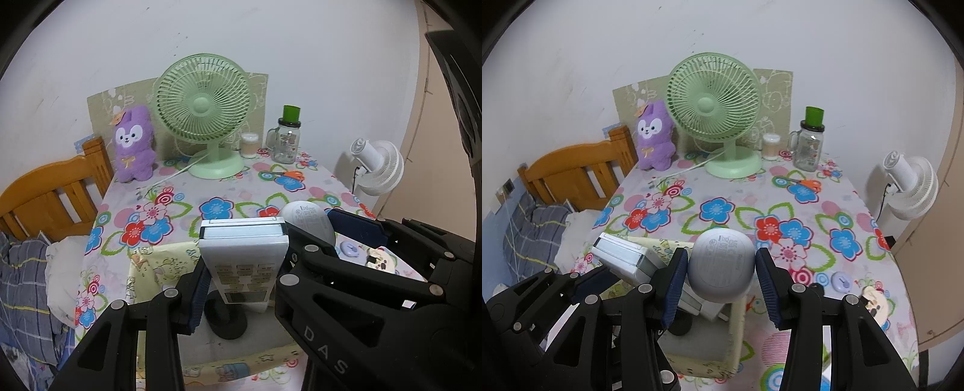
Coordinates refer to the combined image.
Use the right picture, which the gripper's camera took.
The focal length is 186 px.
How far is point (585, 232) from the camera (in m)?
0.462
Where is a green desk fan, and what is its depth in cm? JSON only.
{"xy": [714, 108], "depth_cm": 33.5}
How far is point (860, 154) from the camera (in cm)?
58.3
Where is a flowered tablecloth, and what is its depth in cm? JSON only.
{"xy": [717, 193], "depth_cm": 45.6}
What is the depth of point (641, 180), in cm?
52.8
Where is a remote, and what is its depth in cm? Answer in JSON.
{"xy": [624, 256], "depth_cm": 9.0}
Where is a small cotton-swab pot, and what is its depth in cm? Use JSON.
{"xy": [771, 146], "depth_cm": 52.9}
